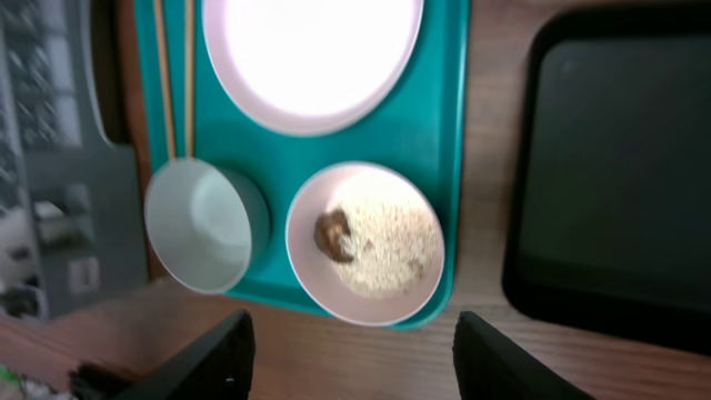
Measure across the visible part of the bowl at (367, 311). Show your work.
Physical size ≈ 12.0 cm
Edges: (287, 244), (443, 244)
Size in pixels = 443 - 287 = 156 px
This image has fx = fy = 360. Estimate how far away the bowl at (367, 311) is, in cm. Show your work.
Depth = focal length * physical size / size in pixels = 360 * 12.0 / 156 = 27.7 cm
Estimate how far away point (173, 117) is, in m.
0.359
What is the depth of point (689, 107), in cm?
21.0
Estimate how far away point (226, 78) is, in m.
0.305
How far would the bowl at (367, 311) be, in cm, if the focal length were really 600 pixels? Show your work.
Depth = focal length * physical size / size in pixels = 600 * 12.0 / 156 = 46.2 cm
